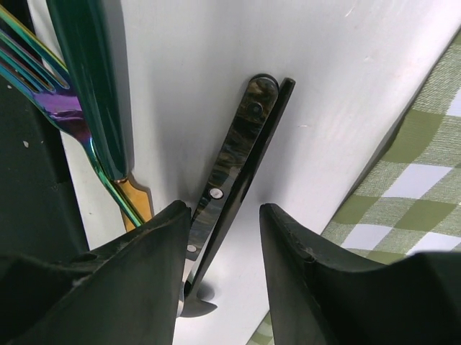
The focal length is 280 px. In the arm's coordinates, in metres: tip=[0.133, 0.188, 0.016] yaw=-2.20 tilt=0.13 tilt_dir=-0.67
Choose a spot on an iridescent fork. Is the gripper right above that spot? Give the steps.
Iridescent fork: pixel (50, 86)
Where the gripper would land: (223, 205)
Offset right in the image ~ -0.065 m
Offset up in the image ~ 0.067 m
Image right, in the arm's axes = (cos(yaw), sin(yaw)) = (cos(-2.20), sin(-2.20)) = (-0.589, -0.808)
Image up, in the arm's axes = (-sin(yaw), cos(yaw)) = (0.808, -0.589)
Move = offset right * image right + offset up * image up = -0.065 * (-0.589, -0.808) + 0.067 * (0.808, -0.589) = (0.092, 0.013) m
Target = tip + move = (0.133, 0.188) + (0.092, 0.013) = (0.225, 0.201) m
Length of the move = sqrt(0.092**2 + 0.013**2) = 0.093 m
Lined up (within 0.02 m)? 0.093 >= 0.02, so no
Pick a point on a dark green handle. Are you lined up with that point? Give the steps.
Dark green handle: pixel (90, 80)
Where the gripper would land: (223, 205)
Offset right in the image ~ -0.044 m
Offset up in the image ~ 0.073 m
Image right, in the arm's axes = (cos(yaw), sin(yaw)) = (cos(-2.20), sin(-2.20)) = (-0.589, -0.808)
Image up, in the arm's axes = (-sin(yaw), cos(yaw)) = (0.808, -0.589)
Move = offset right * image right + offset up * image up = -0.044 * (-0.589, -0.808) + 0.073 * (0.808, -0.589) = (0.085, -0.007) m
Target = tip + move = (0.133, 0.188) + (0.085, -0.007) = (0.218, 0.181) m
Length of the move = sqrt(0.085**2 + (-0.007)**2) = 0.085 m
Lined up (within 0.02 m)? 0.085 >= 0.02, so no
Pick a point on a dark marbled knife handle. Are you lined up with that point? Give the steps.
Dark marbled knife handle: pixel (238, 151)
Where the gripper would land: (223, 205)
Offset right in the image ~ 0.007 m
Offset up in the image ~ 0.037 m
Image right, in the arm's axes = (cos(yaw), sin(yaw)) = (cos(-2.20), sin(-2.20)) = (-0.589, -0.808)
Image up, in the arm's axes = (-sin(yaw), cos(yaw)) = (0.808, -0.589)
Move = offset right * image right + offset up * image up = 0.007 * (-0.589, -0.808) + 0.037 * (0.808, -0.589) = (0.026, -0.027) m
Target = tip + move = (0.133, 0.188) + (0.026, -0.027) = (0.159, 0.161) m
Length of the move = sqrt(0.026**2 + (-0.027)**2) = 0.037 m
Lined up (within 0.02 m)? 0.037 >= 0.02, so no
